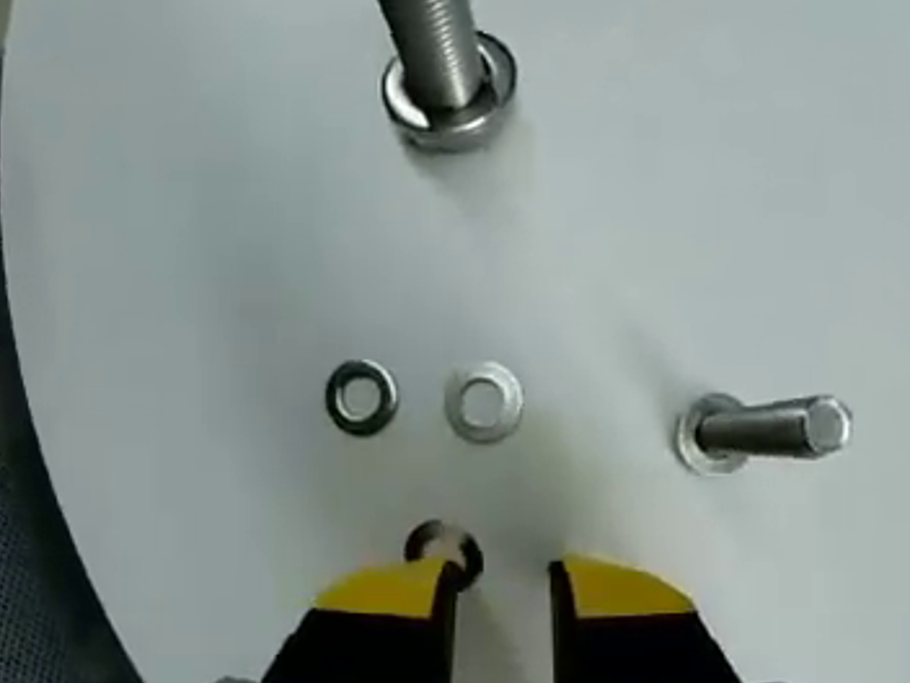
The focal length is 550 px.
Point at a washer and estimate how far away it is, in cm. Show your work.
Position in the image: (484, 376)
Opposite edges: (445, 402), (523, 402)
Size in pixels = 523 - 445 = 78 px
Real size ≈ 1.9 cm
Distance from the camera = focal length * real size / size in pixels = 550 * 1.9 / 78 = 13.4 cm
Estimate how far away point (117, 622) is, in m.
0.13
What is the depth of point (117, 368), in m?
0.15
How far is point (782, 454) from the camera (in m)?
0.08
